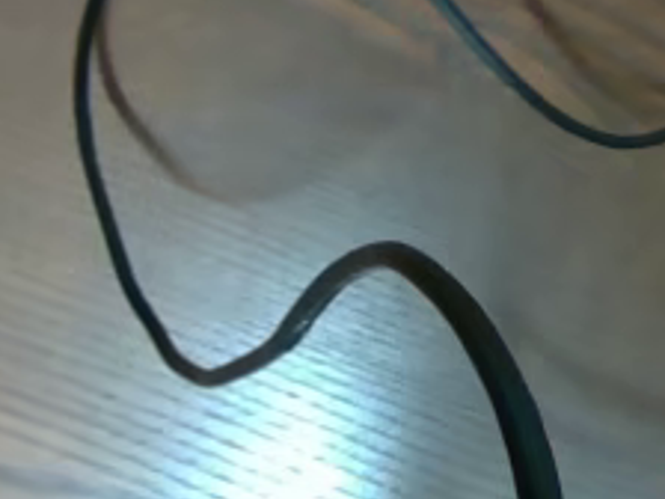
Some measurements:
What distance is the spot at (595, 1) from the camera at? [cm]
approx. 31.4 cm
Depth to the spot at (60, 268), please. [cm]
approx. 35.8 cm
Judging from the image, how far is the spot at (60, 268) from the spot at (135, 292)? [cm]
approx. 2.6 cm
For this image, determine the depth of the spot at (476, 182). [cm]
approx. 33.2 cm
How far does the spot at (621, 144) lie from the point of view of this shot? [cm]
approx. 31.9 cm
